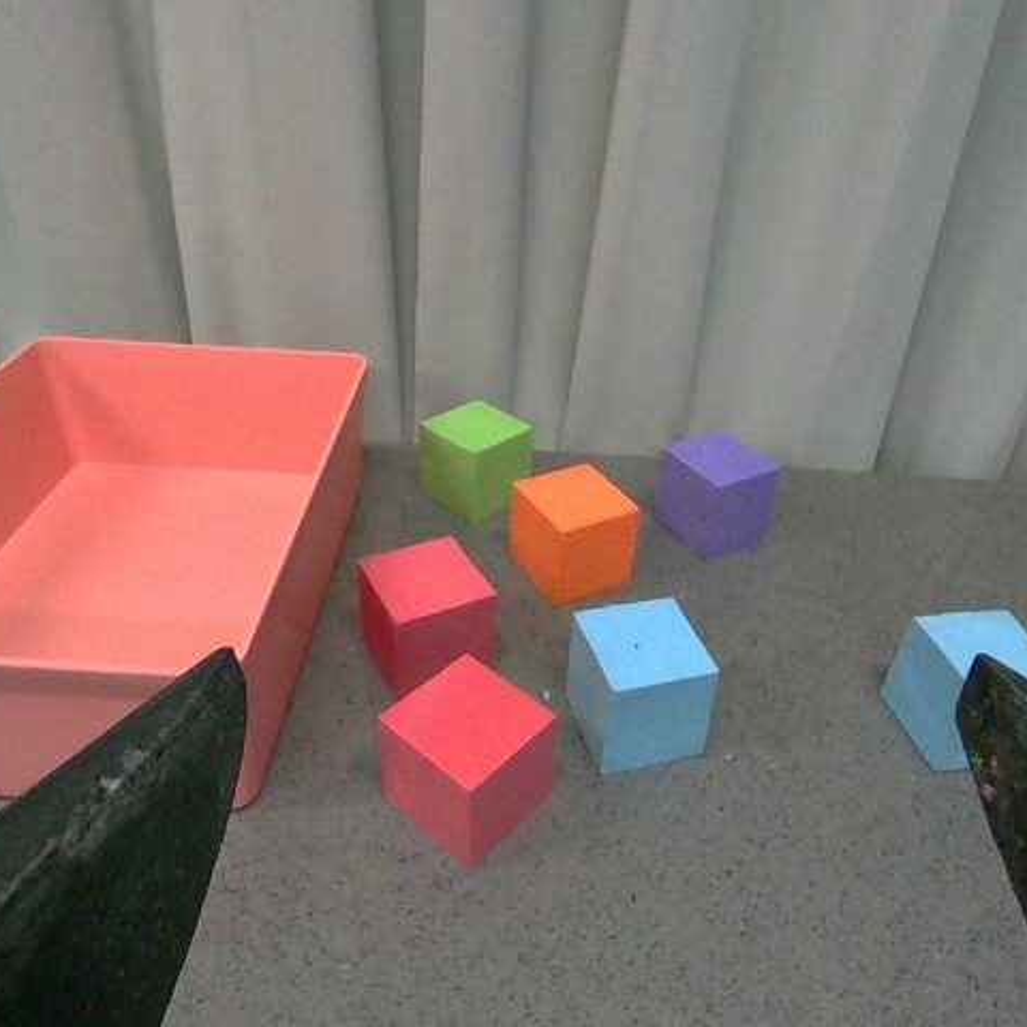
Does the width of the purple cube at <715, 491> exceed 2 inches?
Yes
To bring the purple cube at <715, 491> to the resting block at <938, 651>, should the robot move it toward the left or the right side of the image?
right
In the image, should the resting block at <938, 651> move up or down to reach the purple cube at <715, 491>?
up
